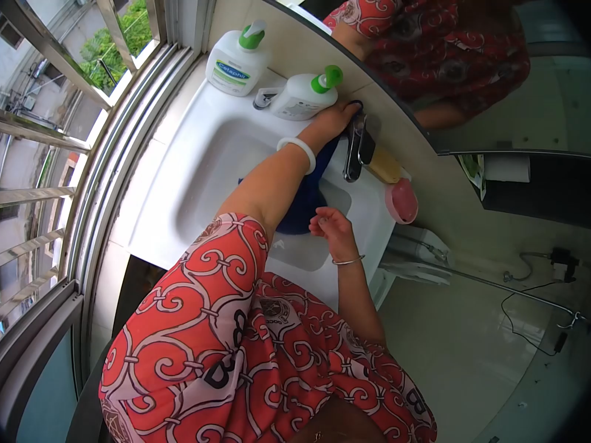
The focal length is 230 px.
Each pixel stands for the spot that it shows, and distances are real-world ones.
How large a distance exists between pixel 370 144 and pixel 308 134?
0.360 feet

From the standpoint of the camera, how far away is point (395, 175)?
0.549m

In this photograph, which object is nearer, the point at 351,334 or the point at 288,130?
the point at 351,334

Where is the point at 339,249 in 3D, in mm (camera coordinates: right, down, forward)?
(86, 53, 436)

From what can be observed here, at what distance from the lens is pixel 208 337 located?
0.142 metres

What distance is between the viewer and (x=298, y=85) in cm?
33.0

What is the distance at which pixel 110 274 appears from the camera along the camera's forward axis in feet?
1.292

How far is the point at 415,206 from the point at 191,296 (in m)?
0.628

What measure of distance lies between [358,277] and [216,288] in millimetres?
329

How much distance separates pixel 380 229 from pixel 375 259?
0.284 feet

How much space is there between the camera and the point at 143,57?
319 millimetres

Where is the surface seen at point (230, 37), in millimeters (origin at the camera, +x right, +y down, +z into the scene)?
(-93, -279, 250)

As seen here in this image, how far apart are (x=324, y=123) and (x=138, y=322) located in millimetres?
390

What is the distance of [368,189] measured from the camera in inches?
23.33

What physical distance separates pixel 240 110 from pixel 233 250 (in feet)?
1.099

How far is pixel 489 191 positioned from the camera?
32.5cm

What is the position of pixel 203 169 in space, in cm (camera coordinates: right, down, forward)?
(-19.3, -10.9, 44.5)

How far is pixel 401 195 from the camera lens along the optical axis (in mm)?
556

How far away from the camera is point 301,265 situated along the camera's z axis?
61.1 cm
